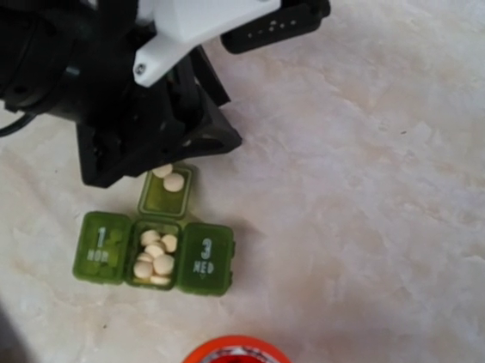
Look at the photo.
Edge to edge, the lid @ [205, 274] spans 27 millimetres.
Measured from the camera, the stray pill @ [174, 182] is 265 millimetres away.
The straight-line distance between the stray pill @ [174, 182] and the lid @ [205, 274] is 64 millimetres.
